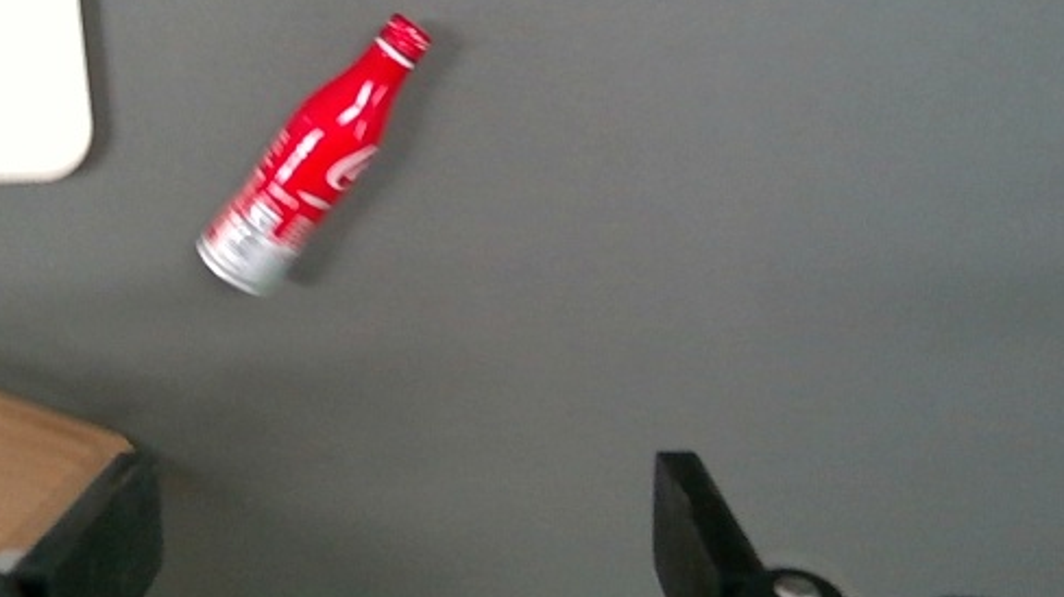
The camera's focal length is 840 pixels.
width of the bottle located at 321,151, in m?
0.049 m
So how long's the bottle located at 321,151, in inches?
7.3 in
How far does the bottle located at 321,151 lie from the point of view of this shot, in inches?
18.7 in
